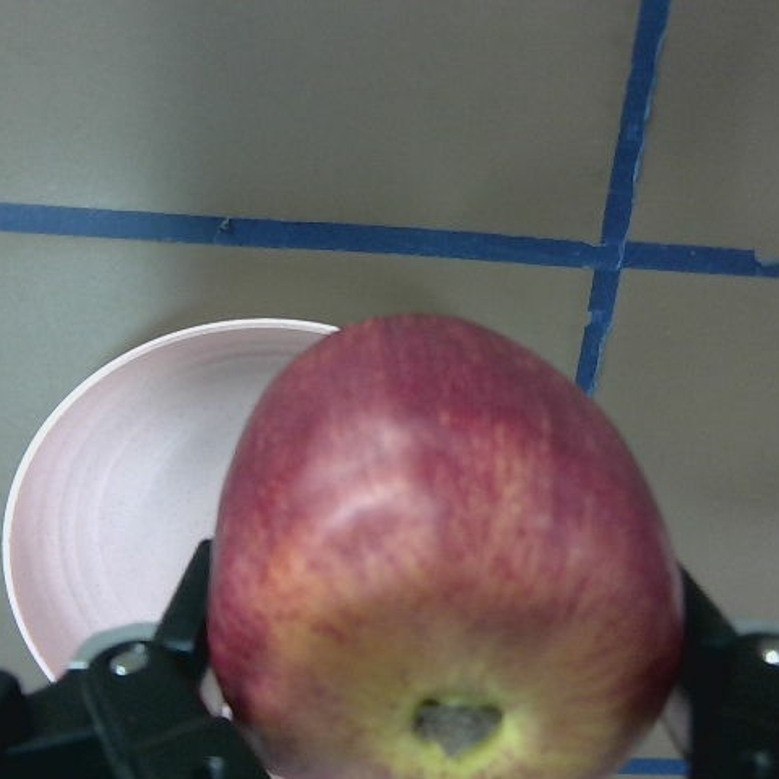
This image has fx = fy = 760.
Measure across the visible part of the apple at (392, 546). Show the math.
Physical size ≈ 6.4 cm
Opposite edges: (213, 546), (669, 546)
Size in the image = 669 - 213 = 456 px
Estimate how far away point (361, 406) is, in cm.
10.2
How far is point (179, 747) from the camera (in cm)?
8.1
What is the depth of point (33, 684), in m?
0.327
